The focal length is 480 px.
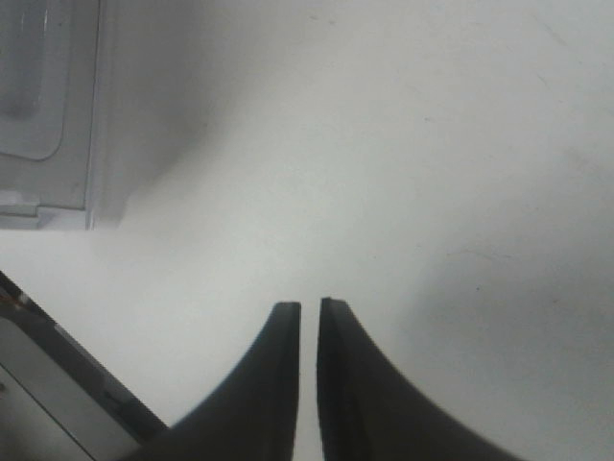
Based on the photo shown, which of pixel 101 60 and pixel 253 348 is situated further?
pixel 101 60

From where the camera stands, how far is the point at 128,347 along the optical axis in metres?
0.26

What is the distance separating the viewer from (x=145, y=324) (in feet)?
0.84

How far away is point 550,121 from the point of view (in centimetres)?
22.0

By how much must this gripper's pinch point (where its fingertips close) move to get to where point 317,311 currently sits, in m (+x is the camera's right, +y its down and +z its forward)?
(0.005, 0.018, 0.115)

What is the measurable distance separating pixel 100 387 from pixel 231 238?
36.3cm

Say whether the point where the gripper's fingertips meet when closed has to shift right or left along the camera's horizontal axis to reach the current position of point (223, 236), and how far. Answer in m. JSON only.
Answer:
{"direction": "left", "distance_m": 0.044}

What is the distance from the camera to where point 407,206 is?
23.0cm

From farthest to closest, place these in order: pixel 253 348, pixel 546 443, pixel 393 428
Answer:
pixel 546 443, pixel 253 348, pixel 393 428

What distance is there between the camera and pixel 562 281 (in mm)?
214

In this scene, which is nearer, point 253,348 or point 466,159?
point 253,348

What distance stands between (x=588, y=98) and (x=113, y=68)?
24.3cm

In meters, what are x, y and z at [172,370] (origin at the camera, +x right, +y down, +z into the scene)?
(-0.070, 0.082, 0.250)

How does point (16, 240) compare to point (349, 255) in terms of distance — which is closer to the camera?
point (349, 255)

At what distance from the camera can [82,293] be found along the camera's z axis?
0.868 feet

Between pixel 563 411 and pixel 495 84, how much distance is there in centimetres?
14.9

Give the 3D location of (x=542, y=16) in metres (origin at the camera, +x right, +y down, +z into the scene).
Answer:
(0.109, -0.090, 0.224)

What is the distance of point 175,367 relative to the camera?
0.819 ft

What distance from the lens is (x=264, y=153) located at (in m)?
0.25

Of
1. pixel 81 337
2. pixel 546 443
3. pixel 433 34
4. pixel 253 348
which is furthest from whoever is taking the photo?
pixel 81 337

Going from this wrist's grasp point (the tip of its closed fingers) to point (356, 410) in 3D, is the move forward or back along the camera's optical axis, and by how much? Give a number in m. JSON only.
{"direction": "back", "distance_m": 0.049}

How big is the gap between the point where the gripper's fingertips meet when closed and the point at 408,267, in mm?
118

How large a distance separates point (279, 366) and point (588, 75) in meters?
0.21

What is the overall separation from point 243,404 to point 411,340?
16.6 cm

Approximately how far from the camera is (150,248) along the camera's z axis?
258 mm

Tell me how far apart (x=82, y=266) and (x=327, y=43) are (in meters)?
0.18

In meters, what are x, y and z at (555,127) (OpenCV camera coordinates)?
(0.113, -0.038, 0.219)
